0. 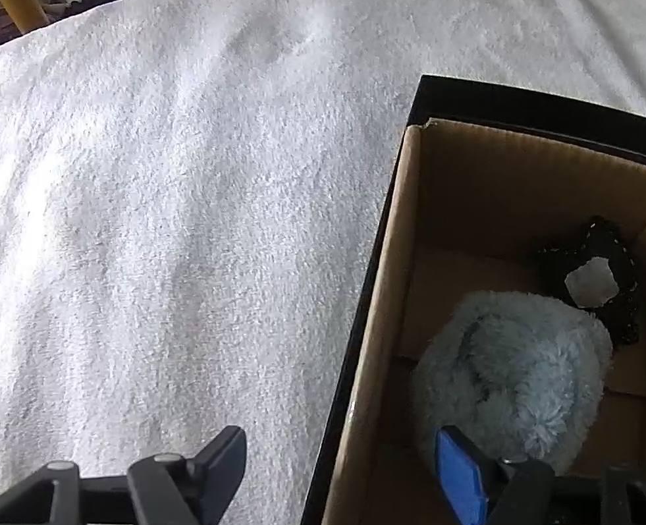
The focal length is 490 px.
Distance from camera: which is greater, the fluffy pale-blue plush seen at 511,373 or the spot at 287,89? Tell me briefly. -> Probably the spot at 287,89.
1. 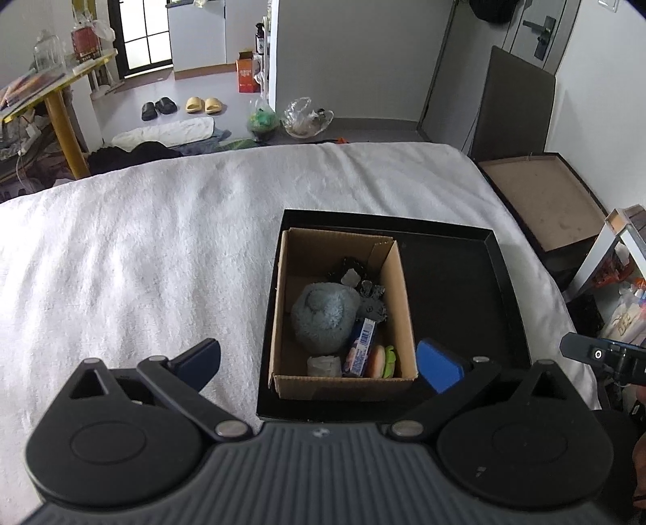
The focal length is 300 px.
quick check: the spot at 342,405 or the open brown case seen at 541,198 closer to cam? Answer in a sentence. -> It's the spot at 342,405.
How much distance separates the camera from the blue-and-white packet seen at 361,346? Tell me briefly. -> 0.334 meters or so.
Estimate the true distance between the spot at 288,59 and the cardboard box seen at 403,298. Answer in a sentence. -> That's roughly 1.391 meters.
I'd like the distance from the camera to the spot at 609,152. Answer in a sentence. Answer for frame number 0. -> The camera is 0.294 meters from the spot at 609,152.
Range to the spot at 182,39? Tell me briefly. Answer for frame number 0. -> Roughly 0.441 meters from the viewpoint.
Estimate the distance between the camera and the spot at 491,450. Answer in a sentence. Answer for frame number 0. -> Its depth is about 0.157 meters.
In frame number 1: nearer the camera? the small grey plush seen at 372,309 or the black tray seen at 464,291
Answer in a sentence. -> That's the small grey plush.
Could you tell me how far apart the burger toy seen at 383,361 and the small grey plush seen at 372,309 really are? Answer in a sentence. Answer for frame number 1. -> My estimate is 0.089 meters.
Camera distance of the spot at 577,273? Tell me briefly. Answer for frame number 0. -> Maybe 0.216 meters.
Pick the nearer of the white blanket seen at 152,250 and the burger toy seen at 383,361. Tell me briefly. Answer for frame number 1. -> The burger toy.
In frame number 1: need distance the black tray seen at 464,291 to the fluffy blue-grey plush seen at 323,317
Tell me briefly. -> Around 0.274 meters, point to point.
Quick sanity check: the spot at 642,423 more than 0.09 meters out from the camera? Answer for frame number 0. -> Yes
